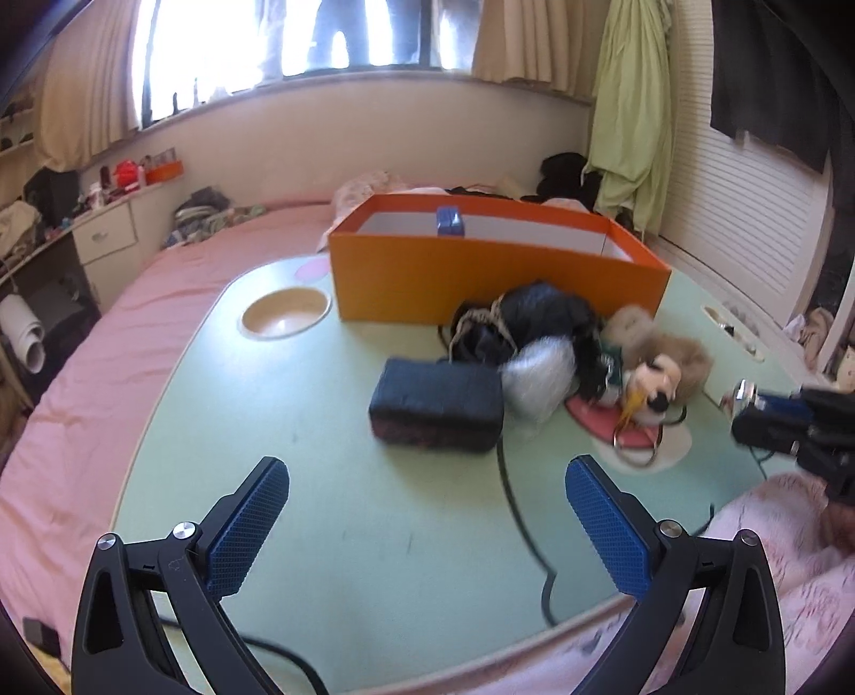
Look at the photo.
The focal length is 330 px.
Q: What distance separates the orange box seen at x=396, y=271 from the camera?
Options: 1 in | 4 in | 2 in | 8 in
A: 8 in
Q: Roughly how long would you say the black textured box seen at x=422, y=404 is?
Options: 2 in | 5 in | 3 in
A: 2 in
Q: In this image, is the black textured box seen at x=422, y=404 narrower than 1 in?
Options: Yes | No
A: No
